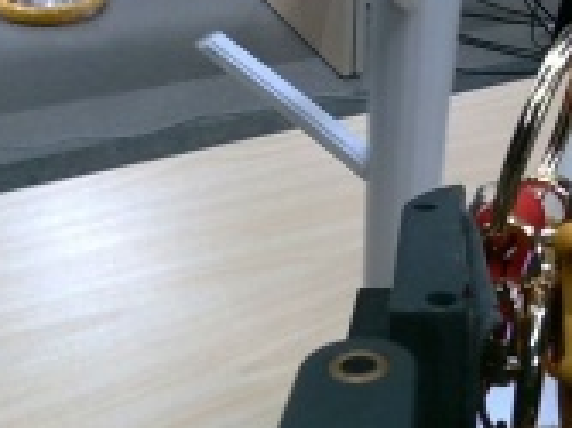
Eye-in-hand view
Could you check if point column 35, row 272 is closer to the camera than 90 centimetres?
yep
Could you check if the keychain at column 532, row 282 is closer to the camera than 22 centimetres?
yep
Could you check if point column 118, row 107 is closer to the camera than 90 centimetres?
nope
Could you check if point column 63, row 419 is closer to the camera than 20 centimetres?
nope
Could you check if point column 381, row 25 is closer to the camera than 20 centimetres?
yep
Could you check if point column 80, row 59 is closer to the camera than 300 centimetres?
yep
